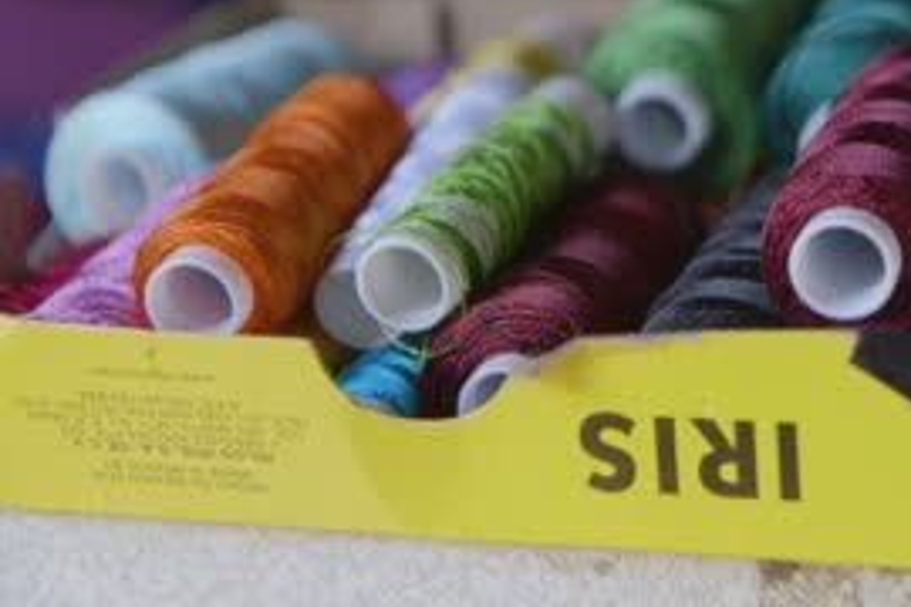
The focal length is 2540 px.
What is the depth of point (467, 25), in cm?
48.5
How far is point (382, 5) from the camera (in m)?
0.481
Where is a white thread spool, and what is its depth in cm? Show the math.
Pixel: (403, 187)
Edge pixels: (325, 332), (497, 65)
Span in the image = √((497 − 325)² + (332 − 65)²) = 318 px
Real span ≈ 5.1 cm
Depth = focal length × real span / span in the image = 2540 × 5.1 / 318 = 40.7 cm
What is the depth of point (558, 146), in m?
0.391
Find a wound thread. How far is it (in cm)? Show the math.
Pixel: (177, 123)
Edge pixels: (48, 200), (325, 32)
Span in the image = √((325 − 48)² + (200 − 32)²) = 324 px
Real span ≈ 5.2 cm
Depth = focal length × real span / span in the image = 2540 × 5.2 / 324 = 40.8 cm
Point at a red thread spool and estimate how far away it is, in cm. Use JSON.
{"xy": [885, 190], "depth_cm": 34.7}
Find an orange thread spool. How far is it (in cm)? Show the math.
Pixel: (271, 214)
Edge pixels: (163, 328), (382, 92)
Span in the image = √((382 − 163)² + (328 − 92)²) = 322 px
Real span ≈ 4.6 cm
Depth = focal length × real span / span in the image = 2540 × 4.6 / 322 = 36.3 cm
